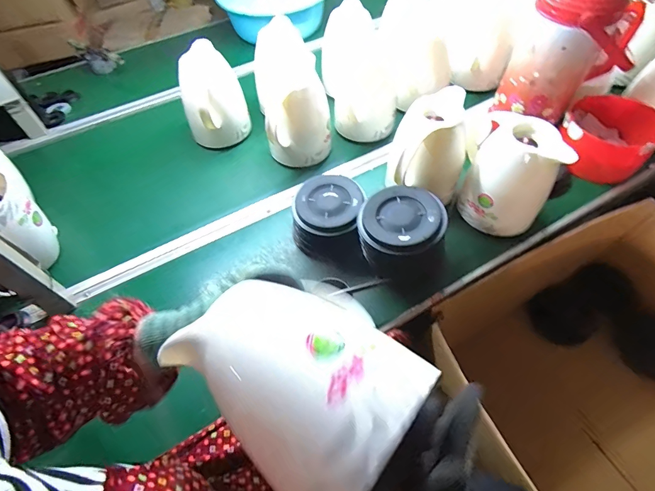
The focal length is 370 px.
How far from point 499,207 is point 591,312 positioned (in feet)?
1.825

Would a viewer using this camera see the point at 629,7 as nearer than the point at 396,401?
No

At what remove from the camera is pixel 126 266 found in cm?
73.1

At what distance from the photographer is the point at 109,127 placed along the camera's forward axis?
964 mm

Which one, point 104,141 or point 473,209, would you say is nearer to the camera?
point 473,209

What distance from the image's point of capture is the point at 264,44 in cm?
85.0

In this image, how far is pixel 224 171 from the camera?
0.970 metres

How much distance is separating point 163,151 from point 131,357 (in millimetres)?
775

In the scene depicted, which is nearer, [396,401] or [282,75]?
[396,401]

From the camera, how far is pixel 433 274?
707 mm

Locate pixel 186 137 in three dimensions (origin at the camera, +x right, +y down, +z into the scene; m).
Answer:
(-0.375, -0.288, 0.960)

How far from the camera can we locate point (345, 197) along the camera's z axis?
722 mm

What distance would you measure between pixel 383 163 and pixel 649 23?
2.303 ft

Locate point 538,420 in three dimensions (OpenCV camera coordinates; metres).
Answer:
(0.548, 0.450, 1.007)

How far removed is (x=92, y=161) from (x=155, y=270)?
1.549 feet

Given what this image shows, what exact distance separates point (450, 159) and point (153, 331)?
0.579 m

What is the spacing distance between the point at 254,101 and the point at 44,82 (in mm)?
554

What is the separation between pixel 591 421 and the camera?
3.162ft

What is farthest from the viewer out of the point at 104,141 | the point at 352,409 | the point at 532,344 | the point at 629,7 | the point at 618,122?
the point at 532,344

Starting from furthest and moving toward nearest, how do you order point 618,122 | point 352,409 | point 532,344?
point 532,344
point 618,122
point 352,409

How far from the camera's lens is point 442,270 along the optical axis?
2.355 ft

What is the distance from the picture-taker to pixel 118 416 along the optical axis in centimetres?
36.6

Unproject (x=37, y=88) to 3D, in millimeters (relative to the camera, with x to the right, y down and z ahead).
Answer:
(-774, -419, 945)
